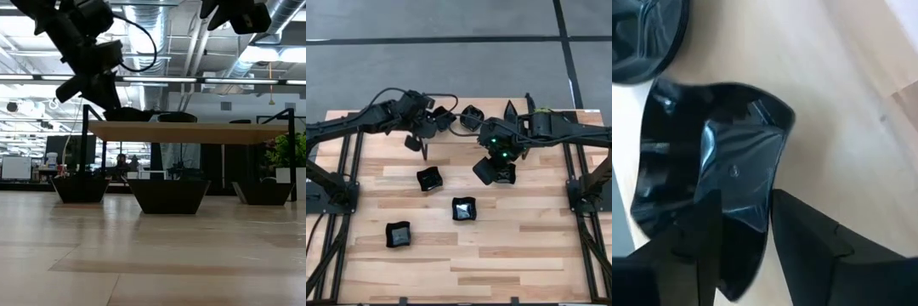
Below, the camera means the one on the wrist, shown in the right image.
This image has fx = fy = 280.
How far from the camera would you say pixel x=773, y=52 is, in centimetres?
14.0 cm
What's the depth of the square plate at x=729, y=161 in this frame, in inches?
4.2 in
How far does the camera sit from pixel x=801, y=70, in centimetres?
13.3 cm
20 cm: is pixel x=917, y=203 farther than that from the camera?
no
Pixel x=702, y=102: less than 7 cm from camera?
no
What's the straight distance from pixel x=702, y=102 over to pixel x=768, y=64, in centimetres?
3.9 cm
